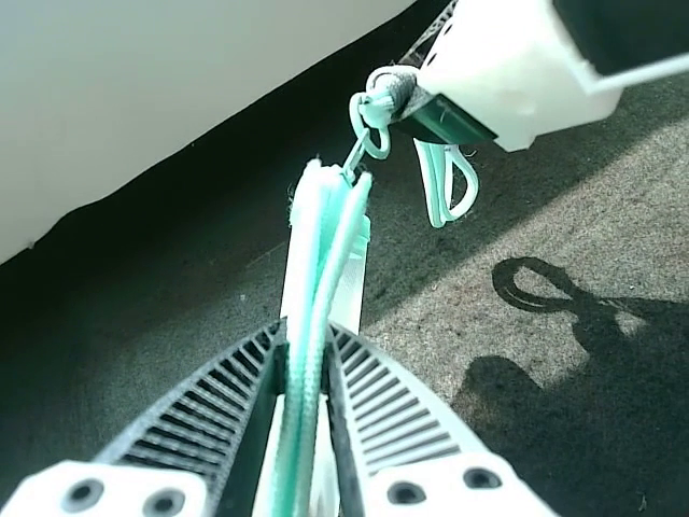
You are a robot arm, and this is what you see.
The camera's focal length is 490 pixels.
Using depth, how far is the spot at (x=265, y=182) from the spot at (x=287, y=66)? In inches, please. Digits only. 4.5
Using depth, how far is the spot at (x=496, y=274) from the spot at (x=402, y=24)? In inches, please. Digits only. 11.0
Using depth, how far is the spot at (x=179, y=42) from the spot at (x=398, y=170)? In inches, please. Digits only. 7.7
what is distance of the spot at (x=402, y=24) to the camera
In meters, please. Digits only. 0.466
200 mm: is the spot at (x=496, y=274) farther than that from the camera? Yes.
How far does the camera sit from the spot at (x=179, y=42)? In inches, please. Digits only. 14.9
